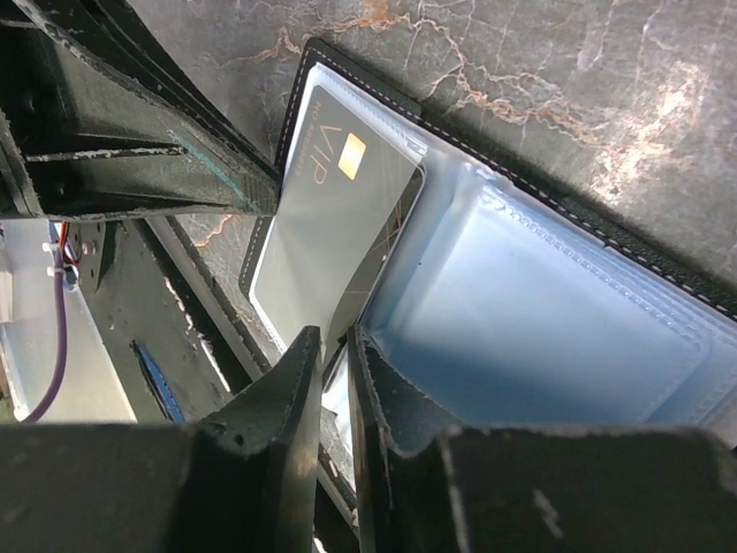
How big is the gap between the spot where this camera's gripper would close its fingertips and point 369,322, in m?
0.011

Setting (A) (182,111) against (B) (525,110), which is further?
(A) (182,111)

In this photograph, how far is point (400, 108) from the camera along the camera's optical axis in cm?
13.7

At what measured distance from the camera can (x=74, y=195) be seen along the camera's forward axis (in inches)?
6.63

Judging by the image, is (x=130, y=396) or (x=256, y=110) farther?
(x=130, y=396)

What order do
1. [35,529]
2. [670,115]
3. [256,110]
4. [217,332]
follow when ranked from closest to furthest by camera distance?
[35,529], [670,115], [256,110], [217,332]

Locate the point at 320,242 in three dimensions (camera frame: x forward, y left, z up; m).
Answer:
(0.159, 0.016, 0.011)

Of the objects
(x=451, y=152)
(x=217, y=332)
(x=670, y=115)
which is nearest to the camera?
(x=670, y=115)

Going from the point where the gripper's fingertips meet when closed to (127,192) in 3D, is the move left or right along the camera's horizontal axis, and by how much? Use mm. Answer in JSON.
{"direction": "left", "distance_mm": 75}

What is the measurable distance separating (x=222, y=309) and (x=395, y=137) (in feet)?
0.454

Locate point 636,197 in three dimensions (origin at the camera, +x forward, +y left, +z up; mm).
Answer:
(102, -53, 16)

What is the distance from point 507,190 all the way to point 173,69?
0.113 m

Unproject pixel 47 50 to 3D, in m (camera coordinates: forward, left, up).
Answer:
(0.140, 0.095, 0.067)

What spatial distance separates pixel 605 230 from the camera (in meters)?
0.105

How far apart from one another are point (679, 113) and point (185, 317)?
0.744 feet

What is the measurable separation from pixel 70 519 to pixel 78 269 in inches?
15.30

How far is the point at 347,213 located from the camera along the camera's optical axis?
0.149 metres

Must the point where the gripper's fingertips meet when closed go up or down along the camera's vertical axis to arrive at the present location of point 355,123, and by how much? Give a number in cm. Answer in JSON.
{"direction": "up", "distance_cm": 6.2}

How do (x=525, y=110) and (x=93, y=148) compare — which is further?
(x=93, y=148)

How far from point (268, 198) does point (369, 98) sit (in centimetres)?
5.0

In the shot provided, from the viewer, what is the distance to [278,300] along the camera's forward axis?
181 millimetres

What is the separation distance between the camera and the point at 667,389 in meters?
0.099

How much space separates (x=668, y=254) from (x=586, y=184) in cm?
2.1

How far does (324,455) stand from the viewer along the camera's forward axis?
194 mm

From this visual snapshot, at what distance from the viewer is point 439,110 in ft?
0.434

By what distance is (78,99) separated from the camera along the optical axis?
149 mm

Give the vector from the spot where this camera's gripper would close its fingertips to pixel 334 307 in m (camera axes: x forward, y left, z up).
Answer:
(0.007, 0.001, 0.008)
